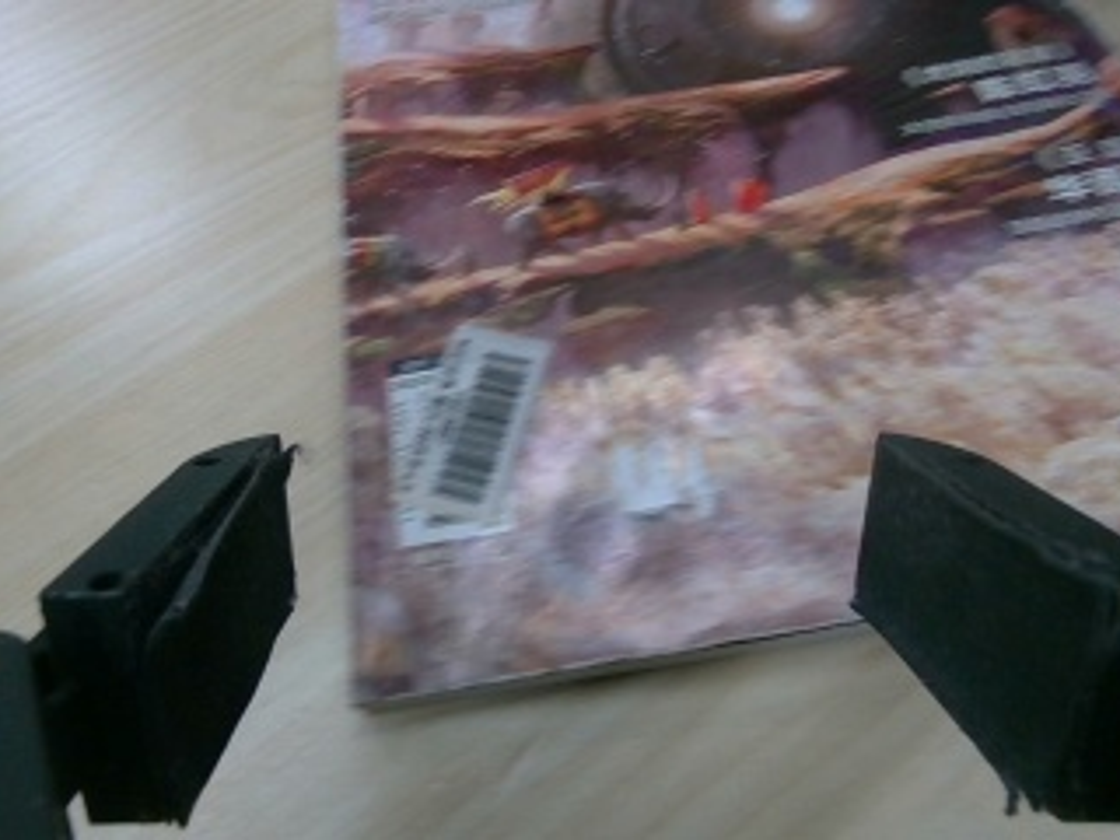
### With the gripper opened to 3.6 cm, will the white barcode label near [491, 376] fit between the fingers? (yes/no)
Yes

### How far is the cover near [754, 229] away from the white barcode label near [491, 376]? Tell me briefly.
It comes to 6.6 cm.

